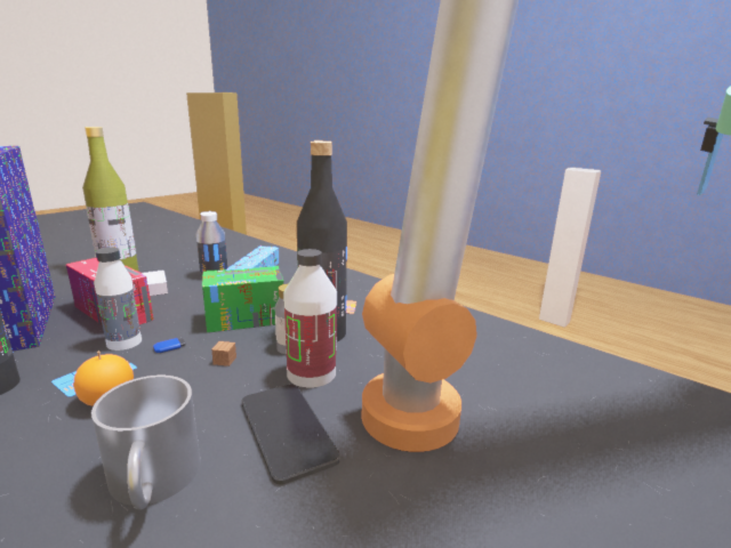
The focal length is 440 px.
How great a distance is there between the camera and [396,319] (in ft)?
1.450

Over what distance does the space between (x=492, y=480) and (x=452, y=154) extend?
320mm

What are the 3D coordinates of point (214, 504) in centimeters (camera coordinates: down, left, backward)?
(21.2, 13.9, -40.6)

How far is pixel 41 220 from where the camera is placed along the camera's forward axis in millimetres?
1363

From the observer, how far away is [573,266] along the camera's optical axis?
209.0cm

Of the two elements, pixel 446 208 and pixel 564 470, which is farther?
pixel 564 470

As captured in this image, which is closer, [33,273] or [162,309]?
[33,273]

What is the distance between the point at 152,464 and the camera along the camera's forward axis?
39.2 cm

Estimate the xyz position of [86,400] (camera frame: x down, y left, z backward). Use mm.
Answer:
(146, 322, -509)

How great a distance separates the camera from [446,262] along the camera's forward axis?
1.403 feet

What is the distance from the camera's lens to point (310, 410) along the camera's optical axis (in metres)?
0.523

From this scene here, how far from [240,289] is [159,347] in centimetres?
14.5

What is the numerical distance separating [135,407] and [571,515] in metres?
0.434

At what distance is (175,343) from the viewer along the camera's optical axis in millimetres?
664

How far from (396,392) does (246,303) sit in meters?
0.338

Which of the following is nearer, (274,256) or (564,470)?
(564,470)

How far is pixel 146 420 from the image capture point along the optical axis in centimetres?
46.1
